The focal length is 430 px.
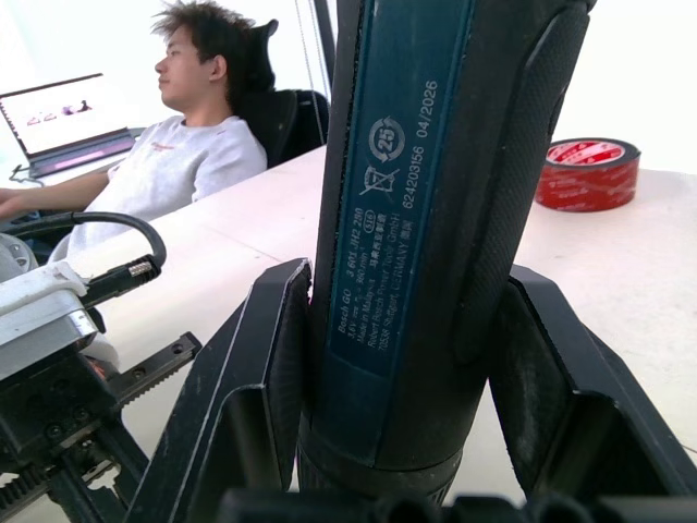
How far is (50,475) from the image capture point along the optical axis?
0.144 m

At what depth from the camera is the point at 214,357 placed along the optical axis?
64 mm

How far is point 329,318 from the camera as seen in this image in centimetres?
7.3

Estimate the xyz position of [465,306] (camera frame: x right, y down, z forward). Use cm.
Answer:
(1.8, 0.8, 6.7)

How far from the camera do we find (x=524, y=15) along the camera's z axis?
0.177 ft

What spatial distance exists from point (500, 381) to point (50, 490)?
0.158 metres

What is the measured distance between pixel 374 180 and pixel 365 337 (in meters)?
0.026

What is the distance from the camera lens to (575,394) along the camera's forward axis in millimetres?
57

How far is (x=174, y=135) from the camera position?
0.951 meters

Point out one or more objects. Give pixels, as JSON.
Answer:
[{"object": "laptop", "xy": [68, 119]}]

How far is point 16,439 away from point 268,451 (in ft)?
0.424

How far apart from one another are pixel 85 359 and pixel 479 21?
0.539 feet

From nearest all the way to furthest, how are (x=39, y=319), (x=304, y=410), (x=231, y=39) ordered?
1. (x=304, y=410)
2. (x=39, y=319)
3. (x=231, y=39)

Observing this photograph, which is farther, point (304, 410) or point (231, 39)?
point (231, 39)

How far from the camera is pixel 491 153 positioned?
5.9cm

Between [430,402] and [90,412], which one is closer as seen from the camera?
[430,402]

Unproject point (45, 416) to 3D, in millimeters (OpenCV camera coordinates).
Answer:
(-105, 55, 146)

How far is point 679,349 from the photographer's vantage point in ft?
0.886
